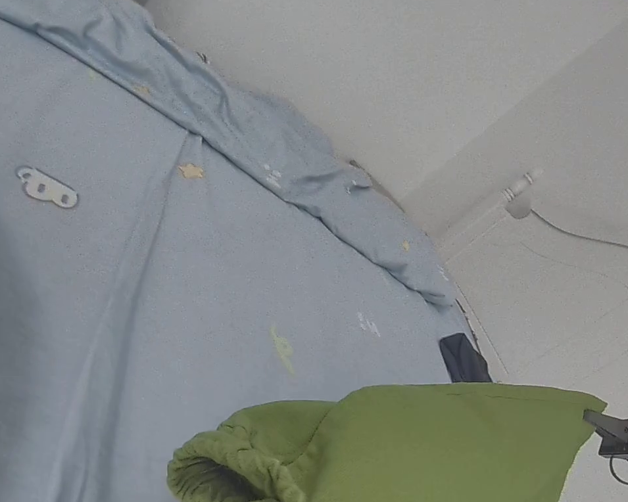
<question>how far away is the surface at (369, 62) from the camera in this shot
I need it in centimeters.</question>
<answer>145.5cm</answer>
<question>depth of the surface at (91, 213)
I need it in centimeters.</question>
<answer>23.0cm</answer>
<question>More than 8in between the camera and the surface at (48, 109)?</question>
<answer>yes</answer>
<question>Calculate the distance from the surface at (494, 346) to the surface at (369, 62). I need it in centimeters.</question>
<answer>125.4cm</answer>
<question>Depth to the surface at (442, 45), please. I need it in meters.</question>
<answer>1.443m</answer>
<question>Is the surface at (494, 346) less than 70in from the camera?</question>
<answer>yes</answer>
